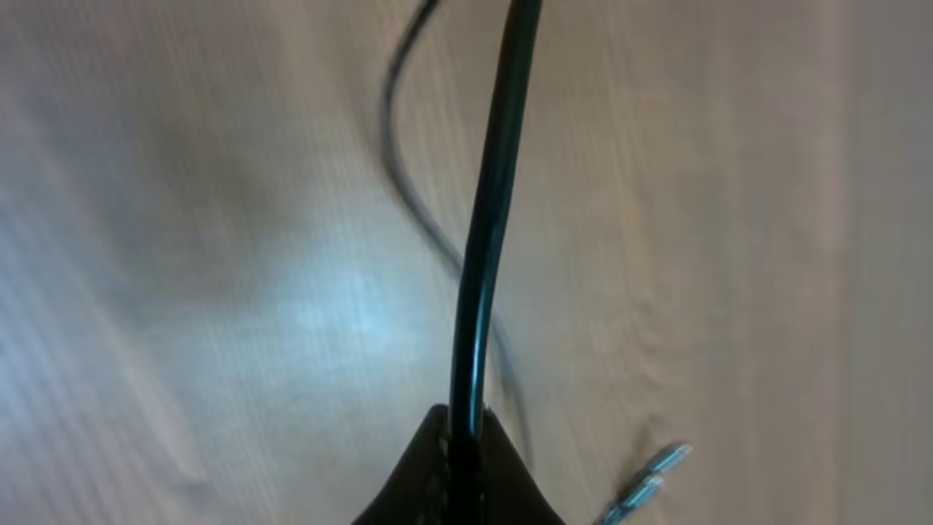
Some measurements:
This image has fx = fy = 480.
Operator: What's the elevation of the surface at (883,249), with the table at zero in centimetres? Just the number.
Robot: 2.7
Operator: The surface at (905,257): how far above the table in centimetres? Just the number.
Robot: 4.2
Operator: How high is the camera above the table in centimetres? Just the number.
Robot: 22.7
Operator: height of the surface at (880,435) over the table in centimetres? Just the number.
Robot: 2.9
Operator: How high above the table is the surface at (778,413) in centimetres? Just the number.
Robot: 0.0
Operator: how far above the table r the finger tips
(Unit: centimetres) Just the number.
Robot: 14.8
